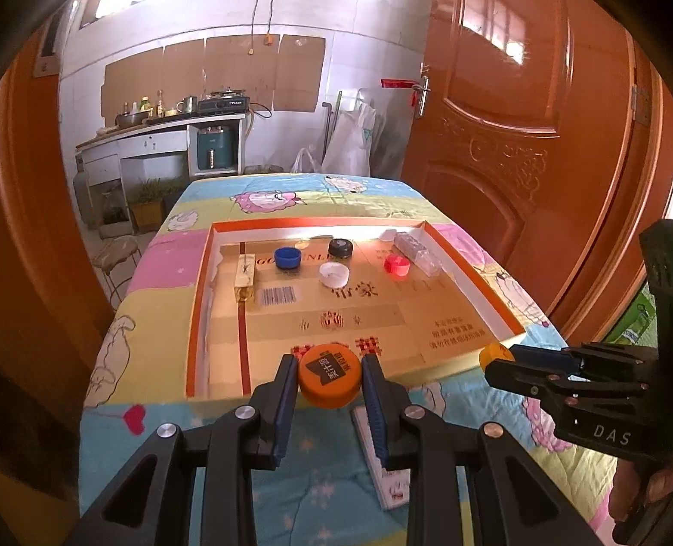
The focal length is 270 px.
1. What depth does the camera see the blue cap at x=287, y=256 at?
29.1cm
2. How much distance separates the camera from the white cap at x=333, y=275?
26.4cm
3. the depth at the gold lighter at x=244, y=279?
23.4cm
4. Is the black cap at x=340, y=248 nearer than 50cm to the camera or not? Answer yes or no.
yes
